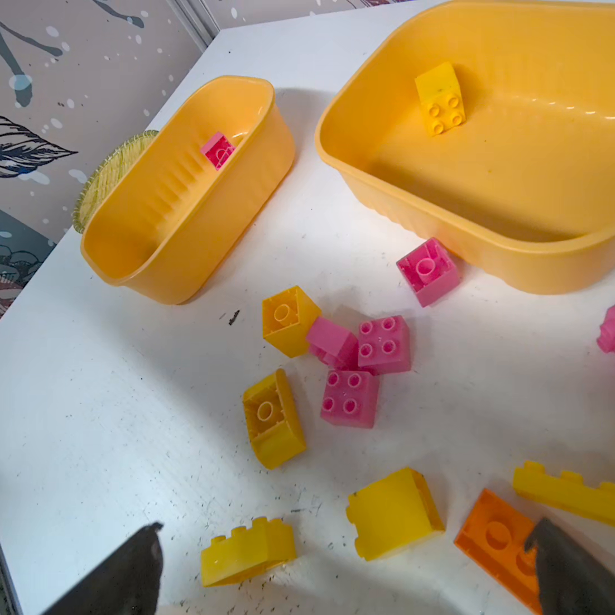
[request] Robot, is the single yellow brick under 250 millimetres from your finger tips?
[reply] no
